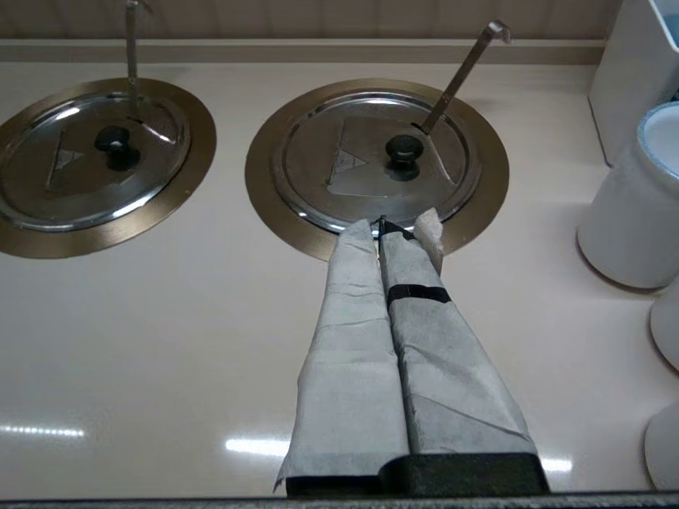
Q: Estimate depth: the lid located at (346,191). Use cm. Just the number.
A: 50.1
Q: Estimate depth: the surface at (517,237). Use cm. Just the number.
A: 47.1
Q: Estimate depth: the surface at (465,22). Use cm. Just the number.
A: 60.9
